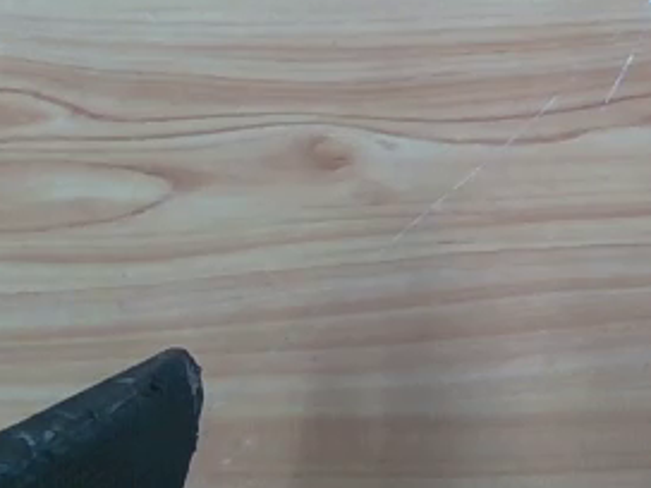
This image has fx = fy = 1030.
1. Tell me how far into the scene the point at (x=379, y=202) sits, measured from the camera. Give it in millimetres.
211 mm
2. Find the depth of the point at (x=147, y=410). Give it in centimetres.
13.7 cm
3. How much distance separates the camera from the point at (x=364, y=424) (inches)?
7.7 in
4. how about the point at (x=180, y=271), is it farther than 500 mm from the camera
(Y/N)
N
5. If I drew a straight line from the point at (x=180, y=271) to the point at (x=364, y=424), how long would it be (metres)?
0.047 m
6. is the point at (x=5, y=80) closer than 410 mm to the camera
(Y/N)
Y
